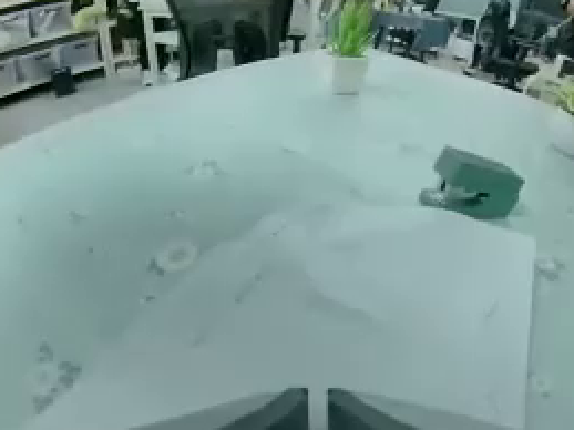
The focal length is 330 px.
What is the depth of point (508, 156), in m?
0.29
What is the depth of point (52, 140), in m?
0.27
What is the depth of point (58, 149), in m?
0.26
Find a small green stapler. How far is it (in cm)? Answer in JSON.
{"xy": [477, 187], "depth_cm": 19.1}
